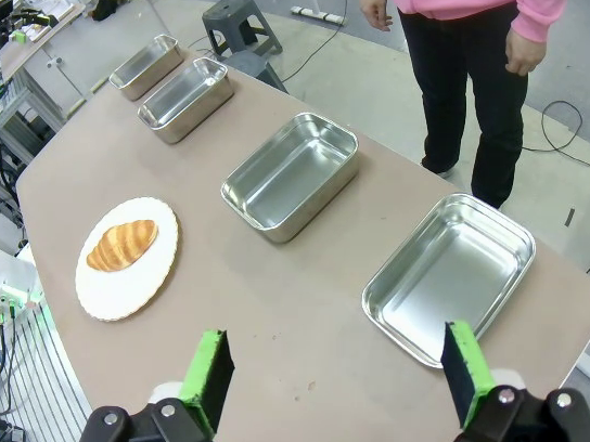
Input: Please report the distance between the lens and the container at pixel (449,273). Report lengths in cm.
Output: 44.1 cm, roughly.
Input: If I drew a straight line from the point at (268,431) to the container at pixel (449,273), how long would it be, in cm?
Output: The distance is about 28.6 cm.
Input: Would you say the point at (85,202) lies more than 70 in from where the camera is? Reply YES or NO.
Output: NO
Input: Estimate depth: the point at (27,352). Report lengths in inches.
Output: The point at (27,352) sits about 31.0 in away.
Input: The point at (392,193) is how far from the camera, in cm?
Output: Close to 52.1 cm.
